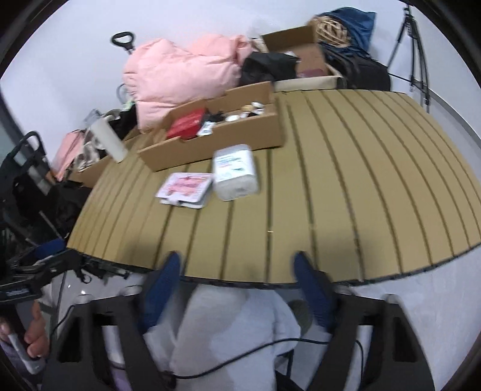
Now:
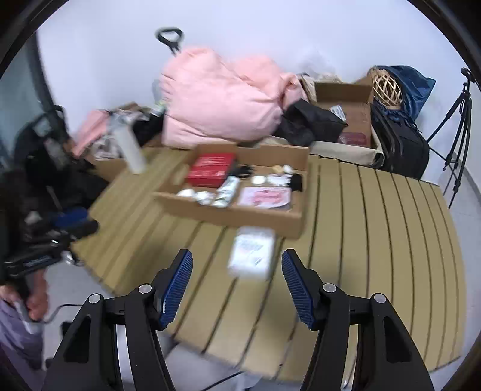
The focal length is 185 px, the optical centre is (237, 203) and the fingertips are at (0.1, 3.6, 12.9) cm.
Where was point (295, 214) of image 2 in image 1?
[269, 115]
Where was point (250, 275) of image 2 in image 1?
[243, 190]
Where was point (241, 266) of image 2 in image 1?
[227, 179]
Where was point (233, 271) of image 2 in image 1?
[223, 190]
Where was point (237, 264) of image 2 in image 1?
[223, 179]
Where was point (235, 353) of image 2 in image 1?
[257, 267]
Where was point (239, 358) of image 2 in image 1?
[264, 271]
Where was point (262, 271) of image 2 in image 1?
[251, 179]
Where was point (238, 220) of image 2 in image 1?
[221, 143]
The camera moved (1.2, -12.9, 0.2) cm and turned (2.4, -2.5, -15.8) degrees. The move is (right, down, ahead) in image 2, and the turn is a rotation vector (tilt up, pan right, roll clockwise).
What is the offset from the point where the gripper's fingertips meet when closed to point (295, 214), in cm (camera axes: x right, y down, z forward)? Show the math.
Match in image 1: (269, 115)
Lens distortion: too large to triangulate
Estimated depth ≈ 27.7 cm
Right of the camera ≈ 9.0 cm
Down from the camera ≈ 1.7 cm
Offset = (right, down, depth) - fingertips = (9.0, 1.7, 27.7) - (0.1, 3.6, 12.9) = (8.9, -1.9, 14.8) cm
Is that point where the fingertips would close? no
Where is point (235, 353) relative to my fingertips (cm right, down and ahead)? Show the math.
Match in image 1: (257, 267)
Lens distortion: too large to triangulate
Estimated depth ≈ 20.8 cm
Right of the camera ≈ -0.2 cm
Down from the camera ≈ 22.2 cm
Offset = (right, down, depth) - fingertips = (-0.2, 22.2, 20.8) - (0.1, 3.6, 12.9) = (-0.3, 18.6, 7.9) cm
Is that point where the fingertips would close? no
